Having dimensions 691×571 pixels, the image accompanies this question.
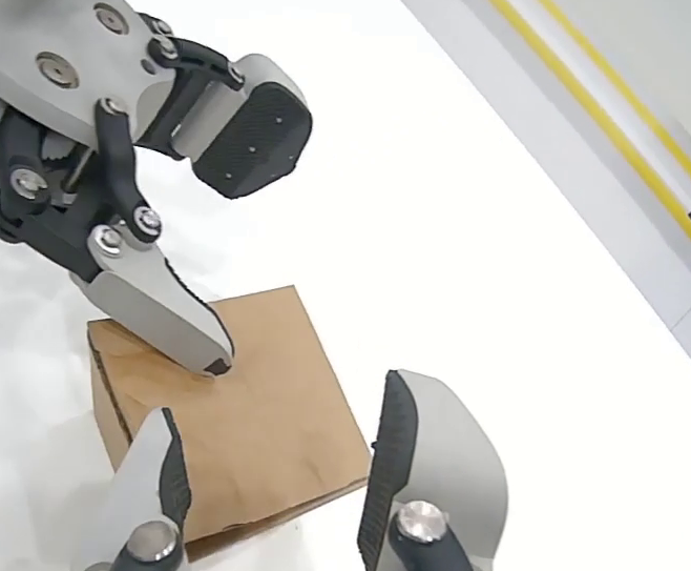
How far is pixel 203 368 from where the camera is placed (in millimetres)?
168

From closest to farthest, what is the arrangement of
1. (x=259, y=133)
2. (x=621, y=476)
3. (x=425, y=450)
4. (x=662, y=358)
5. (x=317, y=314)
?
1. (x=425, y=450)
2. (x=259, y=133)
3. (x=317, y=314)
4. (x=621, y=476)
5. (x=662, y=358)

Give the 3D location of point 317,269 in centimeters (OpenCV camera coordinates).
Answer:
(-1.9, -0.5, 32.1)

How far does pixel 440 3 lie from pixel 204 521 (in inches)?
82.99

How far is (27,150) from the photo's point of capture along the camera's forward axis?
0.464 ft

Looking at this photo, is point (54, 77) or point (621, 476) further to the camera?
point (621, 476)

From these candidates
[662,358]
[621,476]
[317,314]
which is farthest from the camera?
[662,358]

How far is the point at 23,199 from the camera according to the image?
13.6cm

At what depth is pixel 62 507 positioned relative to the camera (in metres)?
0.199

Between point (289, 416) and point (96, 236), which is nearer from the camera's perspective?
point (96, 236)

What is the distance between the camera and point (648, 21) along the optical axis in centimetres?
194.6

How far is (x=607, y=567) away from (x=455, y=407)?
28.5 cm

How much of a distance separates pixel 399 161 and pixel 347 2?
6.87 inches

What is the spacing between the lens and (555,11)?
2.160m

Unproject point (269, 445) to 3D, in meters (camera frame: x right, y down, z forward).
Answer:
(-0.026, 0.056, 0.165)

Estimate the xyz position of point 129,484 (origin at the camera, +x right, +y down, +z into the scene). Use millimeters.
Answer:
(-43, 39, 91)

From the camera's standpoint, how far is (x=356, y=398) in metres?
0.286

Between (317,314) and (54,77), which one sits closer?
(54,77)

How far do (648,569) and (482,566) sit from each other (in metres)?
0.319

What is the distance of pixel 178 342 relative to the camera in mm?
161

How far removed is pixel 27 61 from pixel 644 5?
228.9 cm

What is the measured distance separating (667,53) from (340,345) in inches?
83.57

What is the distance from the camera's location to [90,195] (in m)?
0.155
